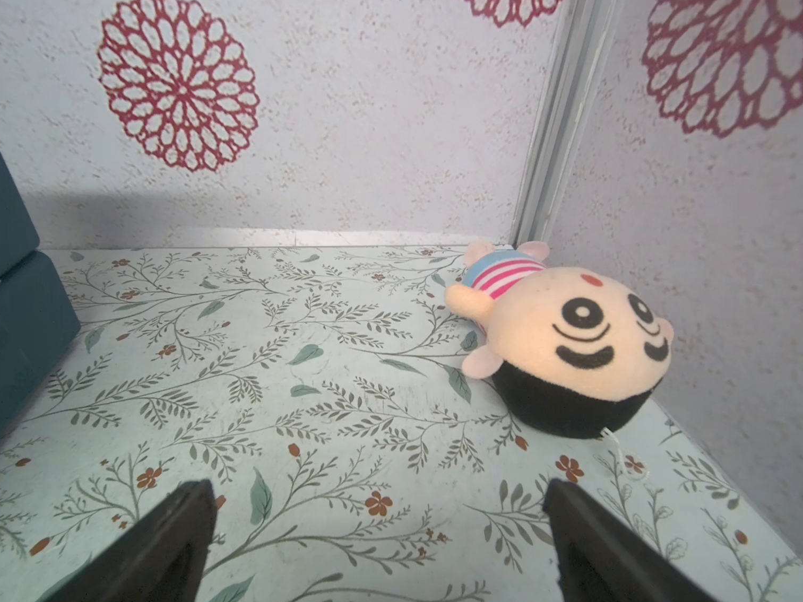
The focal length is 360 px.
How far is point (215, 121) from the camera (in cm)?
43.8
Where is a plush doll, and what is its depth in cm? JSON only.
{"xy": [575, 343], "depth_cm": 21.4}
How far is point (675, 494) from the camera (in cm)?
23.1
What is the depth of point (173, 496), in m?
0.086
